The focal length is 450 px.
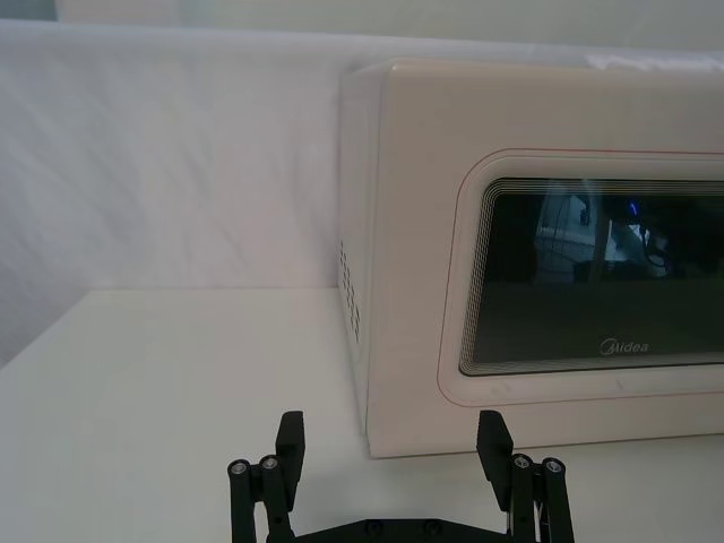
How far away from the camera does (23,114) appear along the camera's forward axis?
0.46m

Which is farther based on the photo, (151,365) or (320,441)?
(151,365)

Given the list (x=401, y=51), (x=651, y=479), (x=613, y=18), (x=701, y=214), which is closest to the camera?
(x=701, y=214)

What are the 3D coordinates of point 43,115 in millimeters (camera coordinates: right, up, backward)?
(-336, 162, -463)

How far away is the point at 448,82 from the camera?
0.20m

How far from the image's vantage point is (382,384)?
272mm

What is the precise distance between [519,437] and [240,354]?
26.0 cm

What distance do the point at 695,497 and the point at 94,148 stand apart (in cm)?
61.1

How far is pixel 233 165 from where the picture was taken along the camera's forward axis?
508mm

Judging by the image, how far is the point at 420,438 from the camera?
294mm

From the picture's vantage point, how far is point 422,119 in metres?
0.21

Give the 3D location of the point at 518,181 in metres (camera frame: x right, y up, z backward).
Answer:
(0.079, 0.046, -0.231)

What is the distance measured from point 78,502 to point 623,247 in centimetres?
36.4

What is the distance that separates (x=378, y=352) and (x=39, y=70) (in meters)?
0.46

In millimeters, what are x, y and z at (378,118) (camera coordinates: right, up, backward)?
(6, 76, -222)

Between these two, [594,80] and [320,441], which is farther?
[320,441]

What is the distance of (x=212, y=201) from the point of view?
0.52 metres

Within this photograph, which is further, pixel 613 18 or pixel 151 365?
pixel 613 18

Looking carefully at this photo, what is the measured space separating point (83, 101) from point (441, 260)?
437 mm

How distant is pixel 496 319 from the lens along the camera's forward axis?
0.27m

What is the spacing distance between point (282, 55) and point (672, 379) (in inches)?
17.83

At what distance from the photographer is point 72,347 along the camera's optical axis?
0.42 m

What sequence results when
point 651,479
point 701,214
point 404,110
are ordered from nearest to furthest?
point 404,110
point 701,214
point 651,479
